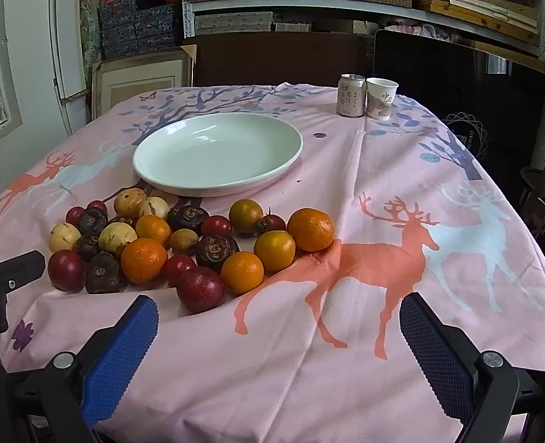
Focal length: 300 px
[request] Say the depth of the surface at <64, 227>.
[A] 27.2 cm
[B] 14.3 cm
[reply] A
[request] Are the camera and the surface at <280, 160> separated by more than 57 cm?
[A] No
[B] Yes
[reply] A
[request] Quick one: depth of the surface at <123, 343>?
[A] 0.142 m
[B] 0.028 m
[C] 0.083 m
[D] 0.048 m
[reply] C
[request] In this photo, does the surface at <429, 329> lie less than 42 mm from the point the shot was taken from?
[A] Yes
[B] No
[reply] B
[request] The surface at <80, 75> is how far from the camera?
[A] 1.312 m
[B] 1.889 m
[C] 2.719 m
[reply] A
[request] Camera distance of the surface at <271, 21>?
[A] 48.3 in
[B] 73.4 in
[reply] A
